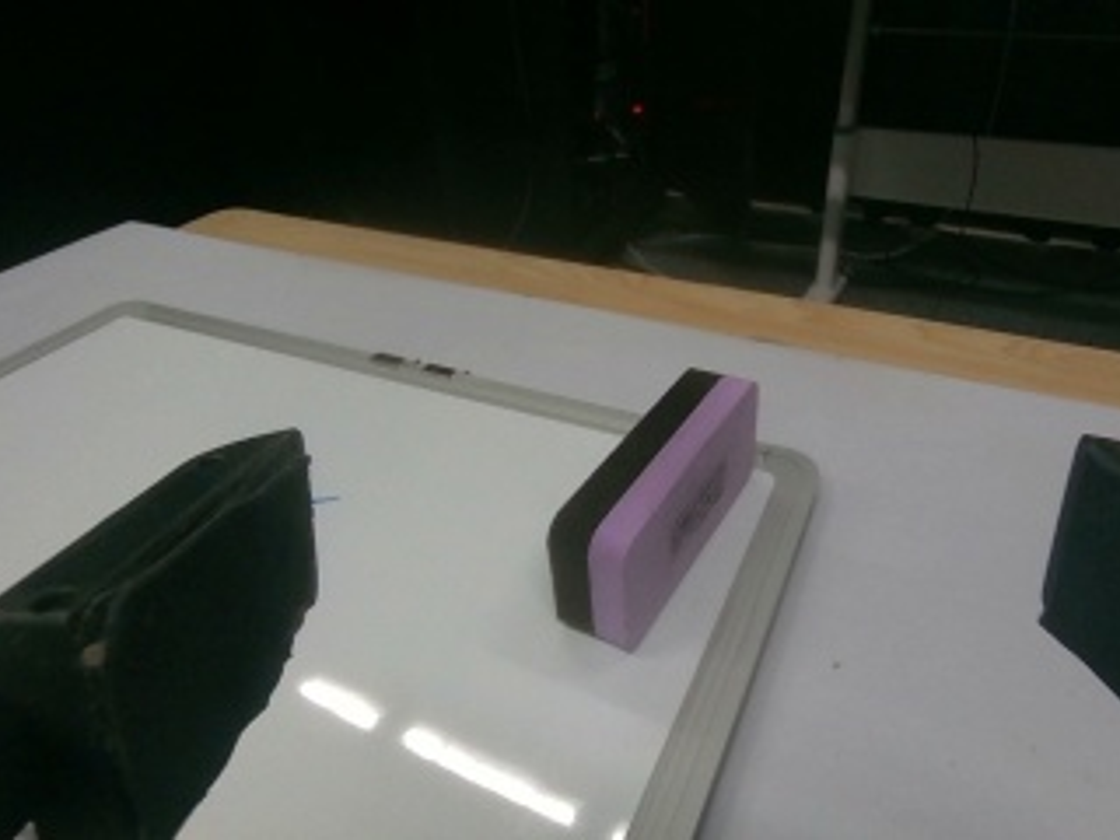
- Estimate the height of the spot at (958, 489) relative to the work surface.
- Its height is 0 centimeters.
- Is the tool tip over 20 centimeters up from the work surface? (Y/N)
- N
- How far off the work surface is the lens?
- It's 22 centimeters up.
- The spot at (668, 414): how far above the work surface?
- Its height is 6 centimeters.
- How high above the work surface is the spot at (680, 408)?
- It's 6 centimeters up.
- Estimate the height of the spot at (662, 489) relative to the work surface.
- It's 6 centimeters up.
